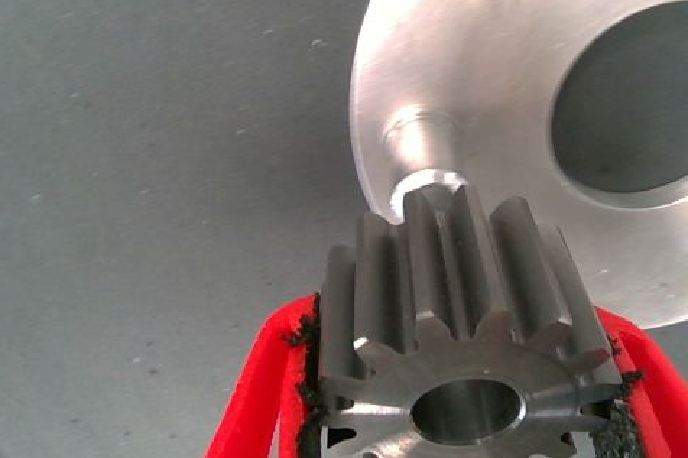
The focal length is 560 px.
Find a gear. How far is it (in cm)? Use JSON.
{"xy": [466, 353], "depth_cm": 7.1}
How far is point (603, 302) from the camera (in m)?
0.156
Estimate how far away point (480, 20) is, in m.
0.115
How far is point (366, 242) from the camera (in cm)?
8.2
